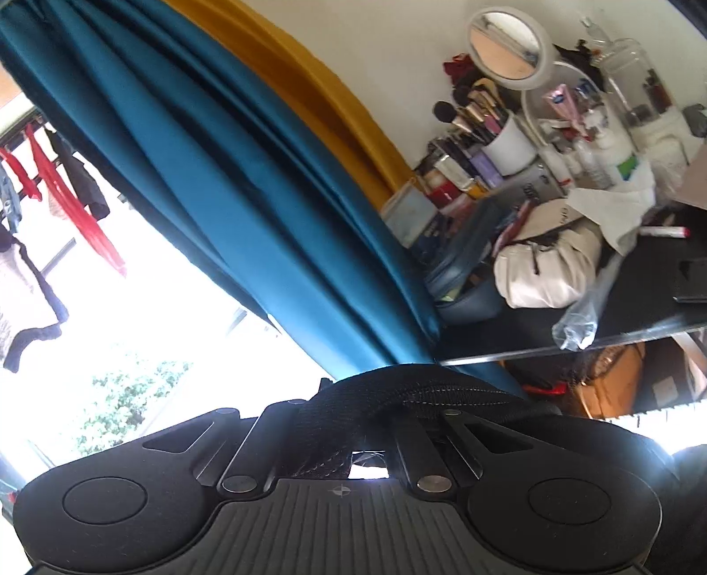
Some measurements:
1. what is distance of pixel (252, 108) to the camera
538 millimeters
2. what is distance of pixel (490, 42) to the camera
541 millimeters
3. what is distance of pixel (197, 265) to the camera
573 millimeters
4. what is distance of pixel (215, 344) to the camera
1910 millimeters
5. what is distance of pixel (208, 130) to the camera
495 millimeters
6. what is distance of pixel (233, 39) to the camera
674 millimeters
